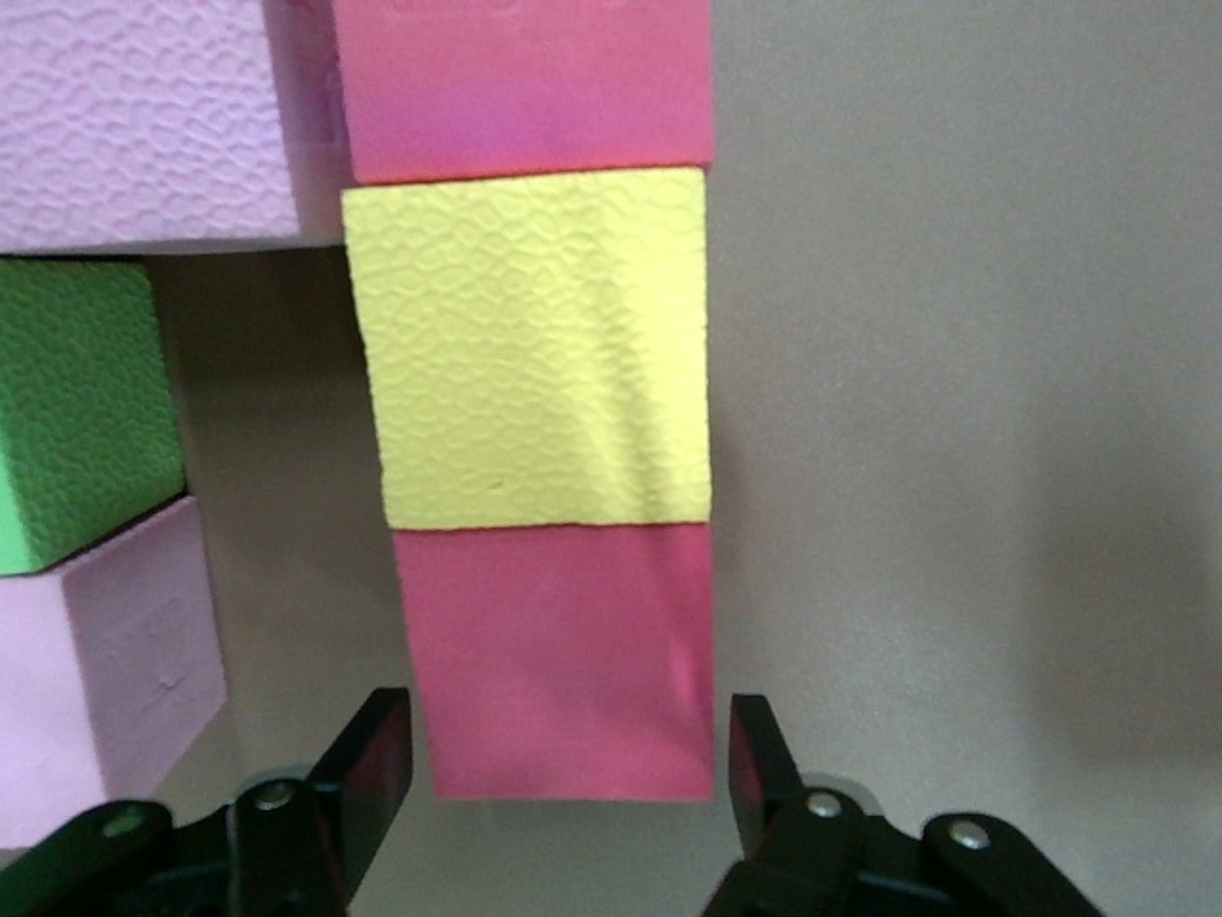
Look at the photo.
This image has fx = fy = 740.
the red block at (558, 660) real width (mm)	59
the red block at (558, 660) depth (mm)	144
